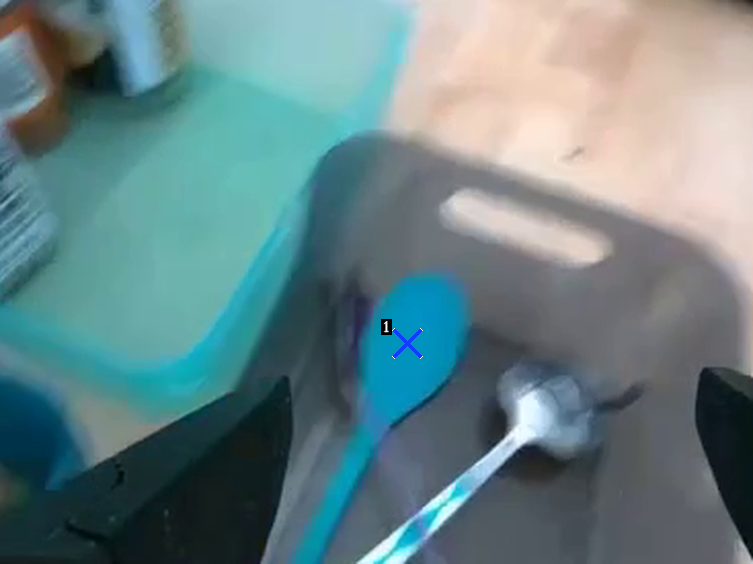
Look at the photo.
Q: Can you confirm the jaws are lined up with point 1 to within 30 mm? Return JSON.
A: {"estimate": false}
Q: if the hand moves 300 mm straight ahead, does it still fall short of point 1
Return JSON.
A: {"estimate": false}
